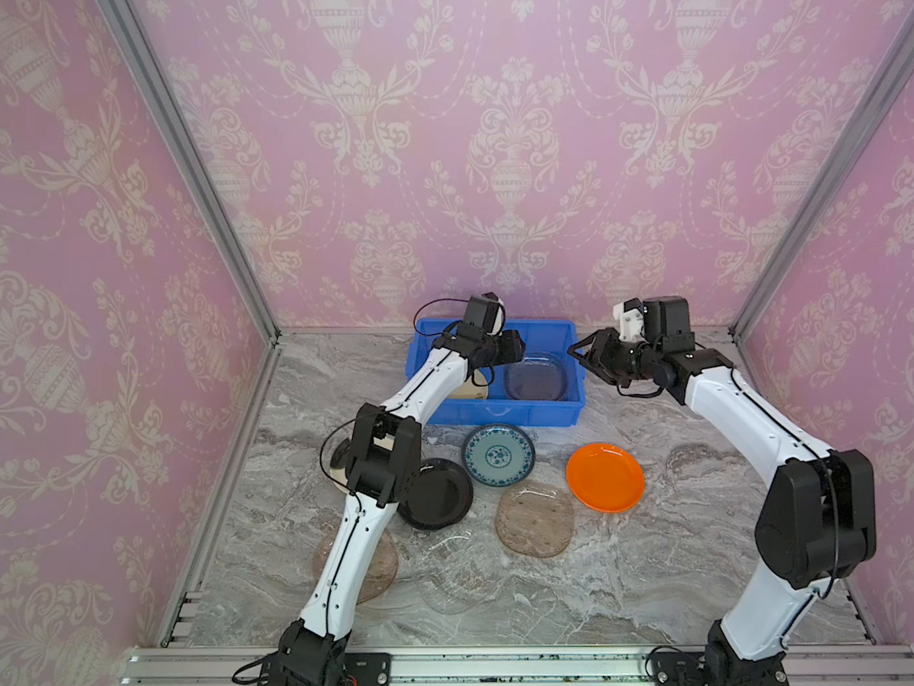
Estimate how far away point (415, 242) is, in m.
1.07
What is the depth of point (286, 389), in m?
1.12
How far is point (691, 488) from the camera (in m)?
0.96
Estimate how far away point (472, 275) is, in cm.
113.9
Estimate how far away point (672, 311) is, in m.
0.70
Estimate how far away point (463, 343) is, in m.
0.84
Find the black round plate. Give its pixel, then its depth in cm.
(421, 499), 93.7 cm
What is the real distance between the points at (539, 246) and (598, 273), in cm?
16.2
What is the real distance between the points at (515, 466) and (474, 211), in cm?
53.1
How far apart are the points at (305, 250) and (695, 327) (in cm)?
98.1
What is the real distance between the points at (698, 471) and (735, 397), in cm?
44.8
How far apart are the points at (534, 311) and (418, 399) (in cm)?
60.1
